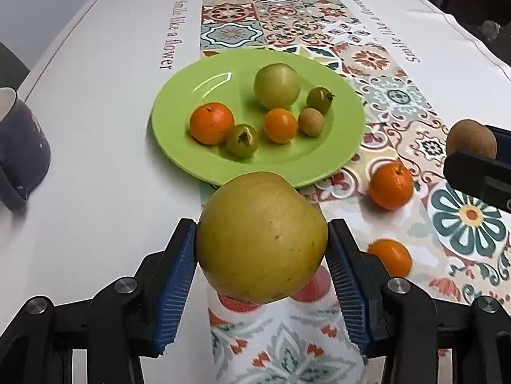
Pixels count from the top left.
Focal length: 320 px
<question>Is the gripper opening of 70 mm too narrow to fit around the orange near <212, 119>? Yes or no?</question>
<answer>No.</answer>
<question>Camera directions only: what left/right, up/down and forward/back move takes the black mug near <4, 140> to the green plate near <223, 78>? In mm, please. Count left and up and forward as positive.</question>
<answer>(-181, +77, +163)</answer>
<question>To reach the black mug near <4, 140>, does the orange near <212, 119> need to go left or right, judging by the image?</question>
<answer>left</answer>
